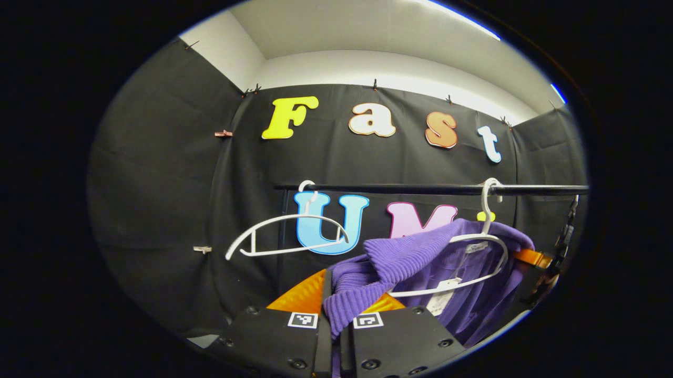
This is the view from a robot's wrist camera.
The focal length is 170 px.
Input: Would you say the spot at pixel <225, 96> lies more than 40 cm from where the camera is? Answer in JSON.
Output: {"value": true}
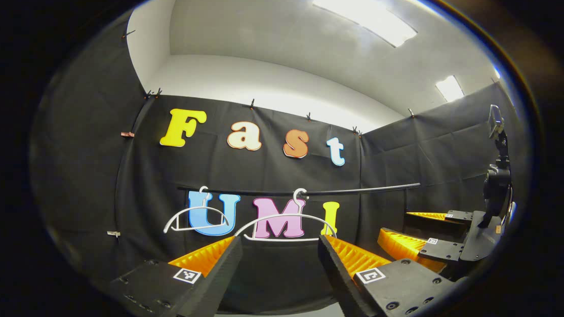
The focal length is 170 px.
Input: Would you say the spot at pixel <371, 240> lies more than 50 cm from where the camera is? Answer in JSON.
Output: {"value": true}
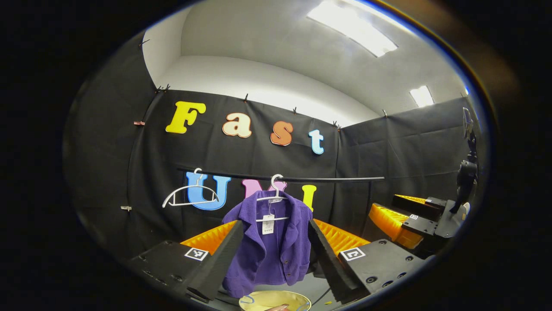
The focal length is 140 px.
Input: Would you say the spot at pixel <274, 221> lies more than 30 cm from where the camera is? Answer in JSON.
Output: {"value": true}
